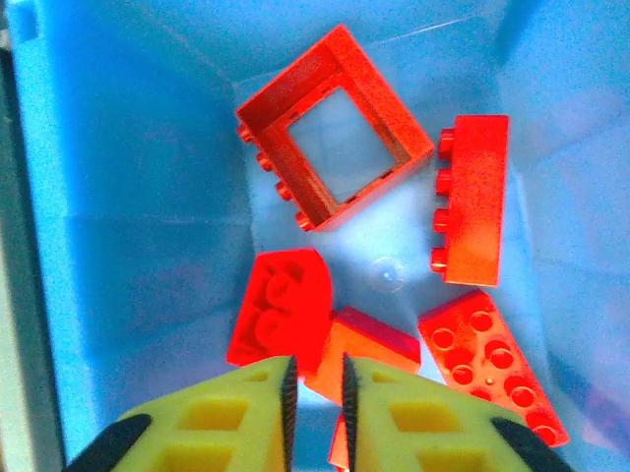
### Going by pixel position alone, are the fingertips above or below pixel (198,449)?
above

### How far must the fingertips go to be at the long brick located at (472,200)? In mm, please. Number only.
89

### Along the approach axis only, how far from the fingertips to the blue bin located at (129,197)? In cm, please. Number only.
4.2

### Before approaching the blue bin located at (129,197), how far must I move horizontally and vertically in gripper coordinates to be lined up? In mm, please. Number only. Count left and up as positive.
[+60, +30]

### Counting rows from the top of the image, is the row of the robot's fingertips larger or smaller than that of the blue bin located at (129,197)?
larger

